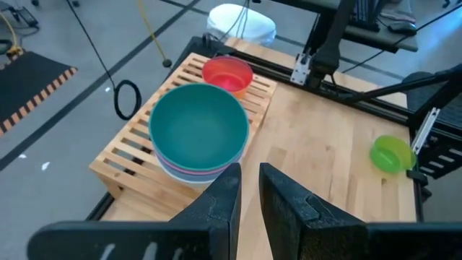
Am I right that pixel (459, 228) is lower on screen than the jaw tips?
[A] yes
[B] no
A
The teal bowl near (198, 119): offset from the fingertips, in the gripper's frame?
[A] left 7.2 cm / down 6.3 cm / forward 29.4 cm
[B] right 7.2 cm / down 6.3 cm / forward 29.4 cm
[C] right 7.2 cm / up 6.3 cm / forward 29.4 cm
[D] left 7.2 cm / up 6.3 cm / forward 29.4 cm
A
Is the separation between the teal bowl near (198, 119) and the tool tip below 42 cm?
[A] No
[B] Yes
B
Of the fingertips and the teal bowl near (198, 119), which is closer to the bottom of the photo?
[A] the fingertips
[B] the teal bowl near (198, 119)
A
